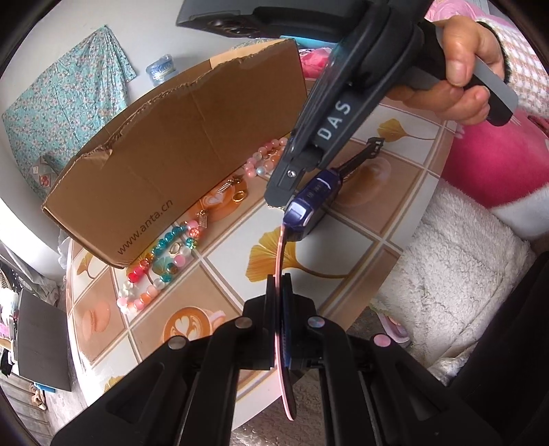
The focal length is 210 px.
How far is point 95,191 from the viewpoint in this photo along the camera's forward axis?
11.7 cm

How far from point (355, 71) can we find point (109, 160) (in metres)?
0.169

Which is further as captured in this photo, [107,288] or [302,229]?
[107,288]

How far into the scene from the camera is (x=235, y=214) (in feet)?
0.598

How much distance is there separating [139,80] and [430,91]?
2127 mm

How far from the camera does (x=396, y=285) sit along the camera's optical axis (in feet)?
0.576

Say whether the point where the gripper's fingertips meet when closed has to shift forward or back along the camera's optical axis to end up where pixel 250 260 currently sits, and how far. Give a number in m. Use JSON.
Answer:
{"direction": "forward", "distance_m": 0.023}

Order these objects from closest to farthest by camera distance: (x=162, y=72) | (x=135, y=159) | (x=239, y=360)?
(x=239, y=360) < (x=135, y=159) < (x=162, y=72)

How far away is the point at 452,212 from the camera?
0.144m

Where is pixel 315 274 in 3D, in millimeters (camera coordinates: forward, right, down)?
(140, 27, 30)

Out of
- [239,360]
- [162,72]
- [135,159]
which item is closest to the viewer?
[239,360]

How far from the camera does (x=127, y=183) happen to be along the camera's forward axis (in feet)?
0.442

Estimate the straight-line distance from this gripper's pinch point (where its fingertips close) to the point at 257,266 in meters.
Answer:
0.024

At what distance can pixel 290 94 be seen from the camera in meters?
0.194

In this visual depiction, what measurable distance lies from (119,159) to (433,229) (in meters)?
0.265

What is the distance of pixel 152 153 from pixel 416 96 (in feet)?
0.704

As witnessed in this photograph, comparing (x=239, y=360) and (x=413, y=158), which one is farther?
(x=413, y=158)

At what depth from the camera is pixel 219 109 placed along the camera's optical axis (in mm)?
153

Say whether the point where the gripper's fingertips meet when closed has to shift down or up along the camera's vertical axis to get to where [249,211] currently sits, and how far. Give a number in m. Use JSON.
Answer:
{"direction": "up", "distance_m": 0.052}

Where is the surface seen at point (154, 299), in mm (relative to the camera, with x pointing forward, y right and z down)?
(148, -99, 57)

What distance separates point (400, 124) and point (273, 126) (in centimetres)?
16.0

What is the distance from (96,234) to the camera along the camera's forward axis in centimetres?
13.2

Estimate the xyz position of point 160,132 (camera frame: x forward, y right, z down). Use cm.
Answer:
(13.1, -8.7, -7.5)

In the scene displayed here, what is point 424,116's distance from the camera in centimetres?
20.0

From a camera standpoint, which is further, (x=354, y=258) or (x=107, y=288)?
(x=107, y=288)

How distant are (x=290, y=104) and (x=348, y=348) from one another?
0.230m

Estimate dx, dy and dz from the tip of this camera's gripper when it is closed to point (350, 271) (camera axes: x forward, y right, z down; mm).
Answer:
(4, 51, -8)
